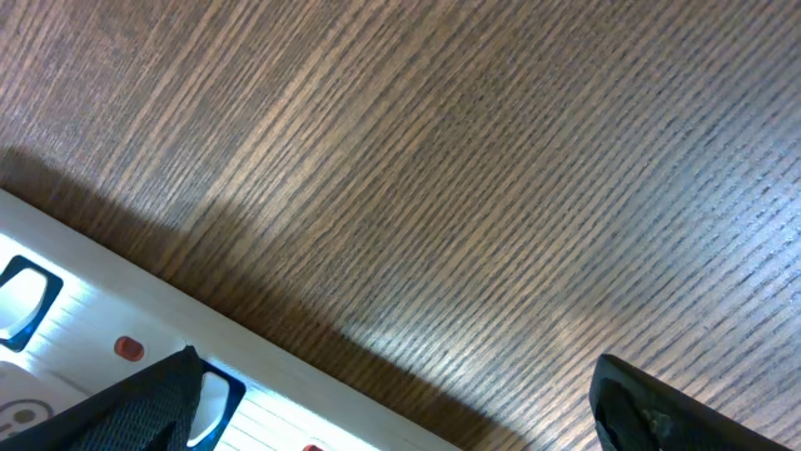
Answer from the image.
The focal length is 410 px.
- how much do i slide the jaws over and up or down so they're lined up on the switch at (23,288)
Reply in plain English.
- 9.6 cm to the left and 1.3 cm up should do it.
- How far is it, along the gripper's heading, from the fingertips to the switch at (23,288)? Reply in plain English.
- Still 1.5 cm.
